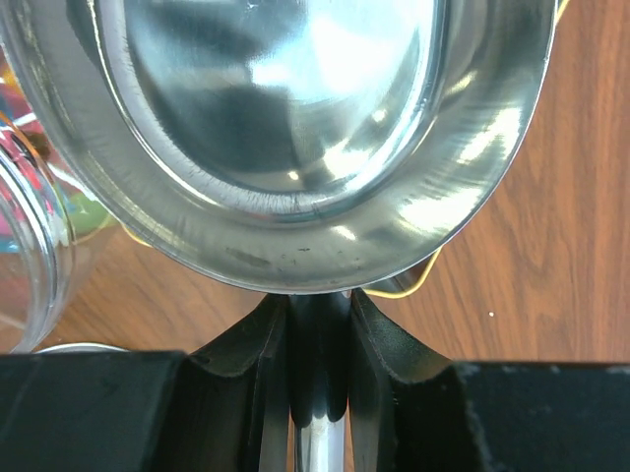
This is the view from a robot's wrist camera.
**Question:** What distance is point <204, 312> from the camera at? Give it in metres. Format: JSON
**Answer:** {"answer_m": 0.201}

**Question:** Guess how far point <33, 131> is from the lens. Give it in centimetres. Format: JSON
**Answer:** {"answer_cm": 14.5}

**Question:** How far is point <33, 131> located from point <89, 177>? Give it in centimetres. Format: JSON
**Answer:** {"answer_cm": 7.6}

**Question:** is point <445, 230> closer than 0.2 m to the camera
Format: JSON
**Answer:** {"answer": true}

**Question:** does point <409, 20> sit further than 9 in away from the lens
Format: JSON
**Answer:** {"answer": false}

